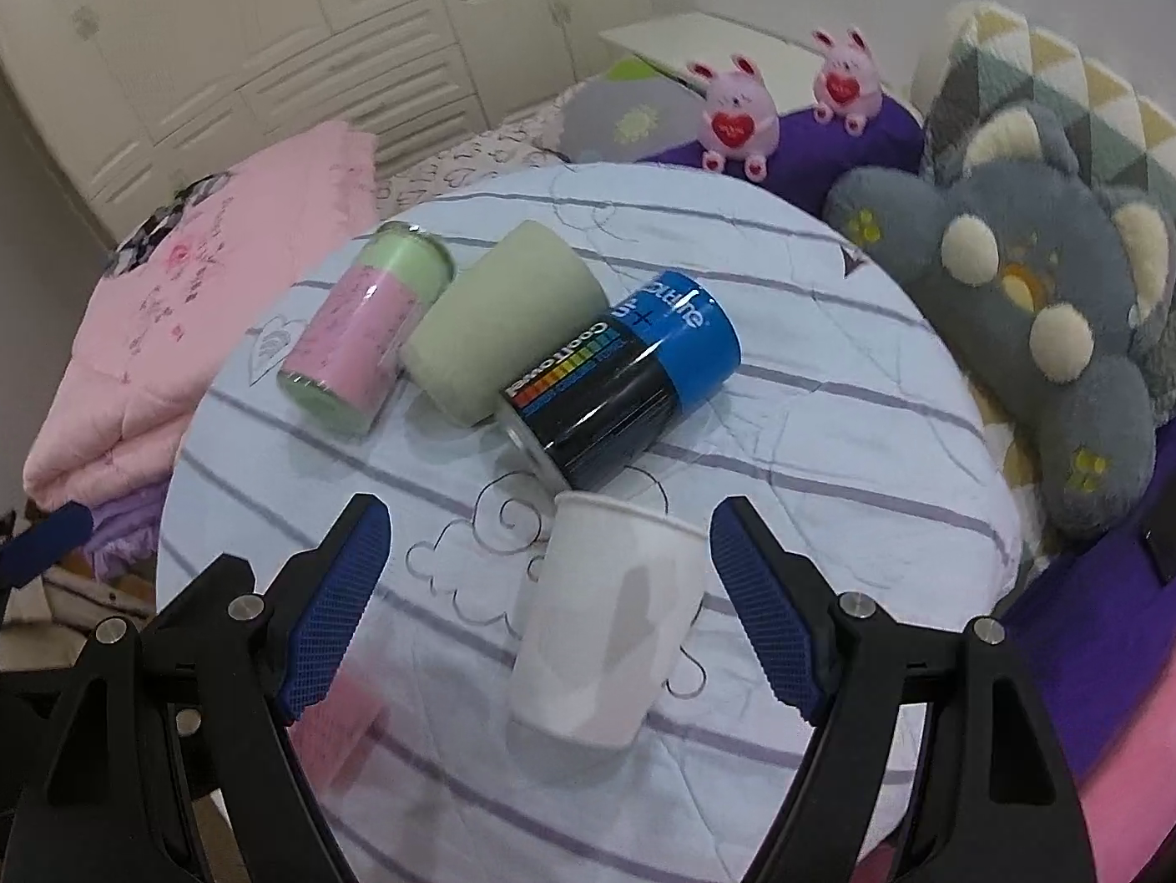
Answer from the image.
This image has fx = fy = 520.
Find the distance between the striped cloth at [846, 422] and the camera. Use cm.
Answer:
That's 23.5 cm.
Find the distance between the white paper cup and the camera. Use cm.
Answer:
That's 16.2 cm.
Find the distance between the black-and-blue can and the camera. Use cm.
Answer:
That's 22.3 cm.
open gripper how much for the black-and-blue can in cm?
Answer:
5.8 cm
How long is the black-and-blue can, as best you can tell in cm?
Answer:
11.2 cm, roughly.
